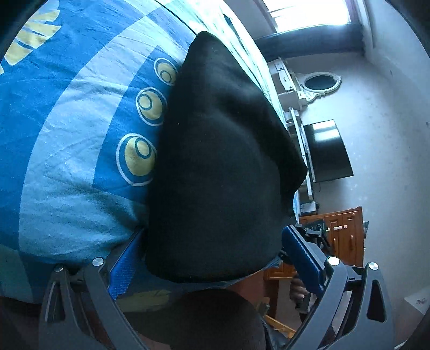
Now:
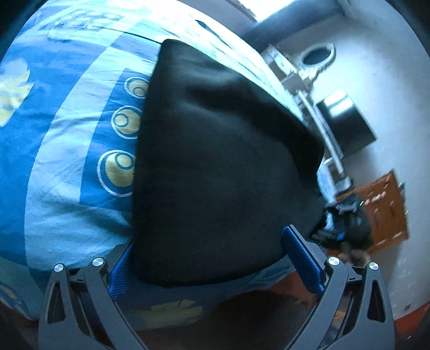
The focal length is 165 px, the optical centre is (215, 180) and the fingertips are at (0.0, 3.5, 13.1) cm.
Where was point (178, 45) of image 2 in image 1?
[217, 43]
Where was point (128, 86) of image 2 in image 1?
[157, 66]
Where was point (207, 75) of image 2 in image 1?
[237, 85]
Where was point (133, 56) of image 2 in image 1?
[166, 35]
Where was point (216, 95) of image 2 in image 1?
[238, 108]
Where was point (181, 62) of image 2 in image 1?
[217, 63]
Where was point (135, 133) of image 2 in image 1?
[155, 120]
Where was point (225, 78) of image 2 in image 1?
[249, 92]
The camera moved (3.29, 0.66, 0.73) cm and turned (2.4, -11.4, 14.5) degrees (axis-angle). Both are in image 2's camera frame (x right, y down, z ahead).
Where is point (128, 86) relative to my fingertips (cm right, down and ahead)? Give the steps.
Match in image 1: (157, 66)
Lens distortion: too large to triangulate
Depth ≈ 12.7 cm
Right of the camera ≈ -8.6 cm
Down from the camera ≈ -9.3 cm
Offset = (right, down, depth) - fingertips = (-8.6, -9.3, 12.7) - (0.0, 3.5, 13.1) = (-8.6, -12.8, -0.4) cm
Would the fingertips close on that exact spot? no
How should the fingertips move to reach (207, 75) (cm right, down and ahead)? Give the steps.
Match in image 1: (237, 85)
Lens distortion: large, but it mostly cancels out here
With the camera's turn undone = (237, 85) rotated by (-2.4, 11.4, -14.5) degrees = (246, 84)
Shift in x = 246 - 207 = 39 px
Pixels from centre = 246 - 215 = 31 px
Depth = (focal length · move right - pixels from centre · move ahead) / shift = (165 · 3.29 - 31 · 0.73) / 39 = (542.85 - 22.63) / 39 = 520.22 / 39 = 13.3 cm
Right of the camera ≈ -0.7 cm
Down from the camera ≈ -9.8 cm
Offset = (right, down, depth) - fingertips = (-0.7, -9.8, 13.3) - (0.0, 3.5, 13.1) = (-0.7, -13.3, 0.2) cm
Would the fingertips close on that exact spot? no
